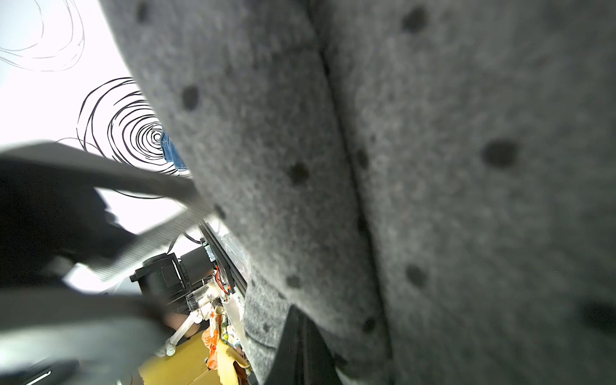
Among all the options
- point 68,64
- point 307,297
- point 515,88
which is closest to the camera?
point 515,88

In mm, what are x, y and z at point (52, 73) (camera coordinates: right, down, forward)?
(-585, -258, 503)

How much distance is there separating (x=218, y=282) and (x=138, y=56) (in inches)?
18.00

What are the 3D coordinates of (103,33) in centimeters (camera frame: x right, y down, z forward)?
(-48.7, -36.3, 52.7)

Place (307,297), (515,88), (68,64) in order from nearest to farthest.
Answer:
(515,88), (307,297), (68,64)

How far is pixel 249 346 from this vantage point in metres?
0.122

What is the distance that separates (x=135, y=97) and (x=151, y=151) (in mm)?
142

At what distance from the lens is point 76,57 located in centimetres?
51.7

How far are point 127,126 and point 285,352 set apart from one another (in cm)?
75.8

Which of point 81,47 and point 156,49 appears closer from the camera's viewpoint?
point 156,49

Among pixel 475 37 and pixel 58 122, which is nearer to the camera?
pixel 475 37

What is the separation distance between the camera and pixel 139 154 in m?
0.636

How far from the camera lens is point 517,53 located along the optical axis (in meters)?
0.042

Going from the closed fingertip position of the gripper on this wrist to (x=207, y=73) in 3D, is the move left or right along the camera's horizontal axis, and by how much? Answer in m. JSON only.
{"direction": "left", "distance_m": 0.024}

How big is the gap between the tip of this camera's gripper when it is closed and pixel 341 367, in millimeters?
25

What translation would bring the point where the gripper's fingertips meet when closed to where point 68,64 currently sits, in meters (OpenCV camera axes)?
(-0.560, -0.334, 0.418)

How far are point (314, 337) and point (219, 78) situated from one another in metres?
0.078

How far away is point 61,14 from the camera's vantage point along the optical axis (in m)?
0.485

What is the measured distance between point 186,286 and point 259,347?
1.335ft

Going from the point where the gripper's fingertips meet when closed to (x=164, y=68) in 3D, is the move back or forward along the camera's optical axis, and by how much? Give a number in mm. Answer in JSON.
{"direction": "back", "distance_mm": 41}

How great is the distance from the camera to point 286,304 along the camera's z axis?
100mm

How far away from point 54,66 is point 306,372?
0.797 meters

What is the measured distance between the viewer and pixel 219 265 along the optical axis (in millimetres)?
433

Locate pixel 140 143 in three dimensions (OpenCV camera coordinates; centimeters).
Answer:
(-47.5, -13.1, 63.1)

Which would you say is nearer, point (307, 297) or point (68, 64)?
point (307, 297)

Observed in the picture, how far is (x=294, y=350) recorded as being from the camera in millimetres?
68

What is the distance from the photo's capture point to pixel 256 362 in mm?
116
